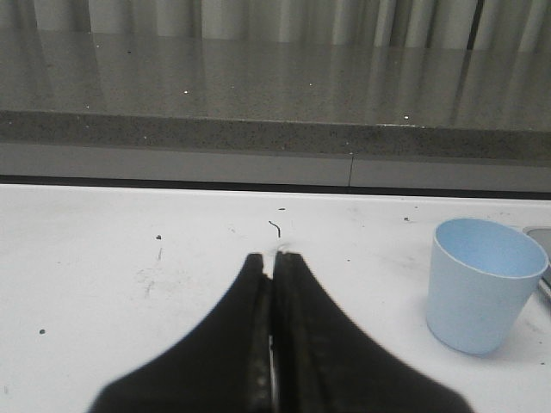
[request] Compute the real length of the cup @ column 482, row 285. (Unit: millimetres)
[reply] About 103 millimetres.
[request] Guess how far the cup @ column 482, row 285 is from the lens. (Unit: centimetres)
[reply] About 28.7 centimetres.
